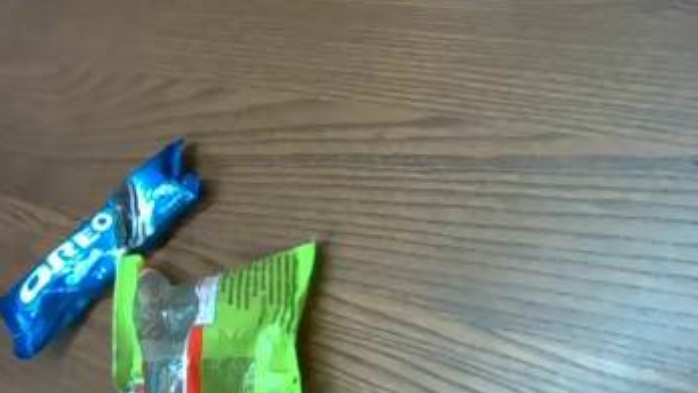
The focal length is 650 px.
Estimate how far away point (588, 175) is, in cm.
37.2
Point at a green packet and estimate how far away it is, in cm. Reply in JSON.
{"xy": [203, 333], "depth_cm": 38.3}
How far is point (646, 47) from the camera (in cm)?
37.3
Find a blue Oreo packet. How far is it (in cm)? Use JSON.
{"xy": [61, 287], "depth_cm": 46.1}
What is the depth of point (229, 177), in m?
0.468
